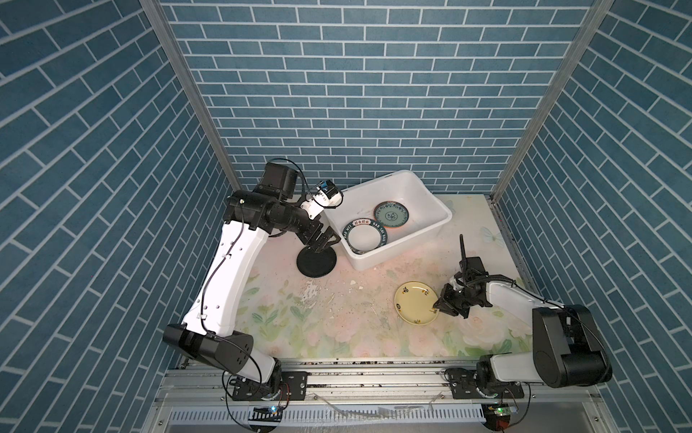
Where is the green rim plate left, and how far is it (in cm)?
(363, 236), 106.8 cm
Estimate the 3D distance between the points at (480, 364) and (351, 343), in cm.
36.5
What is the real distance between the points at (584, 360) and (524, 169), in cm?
82.9
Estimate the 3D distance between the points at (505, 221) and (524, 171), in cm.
24.8
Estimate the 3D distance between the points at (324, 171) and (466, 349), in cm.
85.5
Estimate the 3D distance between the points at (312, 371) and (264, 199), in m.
0.587
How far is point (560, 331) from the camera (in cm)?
48.7
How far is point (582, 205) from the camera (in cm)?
78.5
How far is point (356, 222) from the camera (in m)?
1.102
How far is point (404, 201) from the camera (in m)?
1.214
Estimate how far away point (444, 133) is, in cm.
102.7
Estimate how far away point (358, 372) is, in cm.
78.1
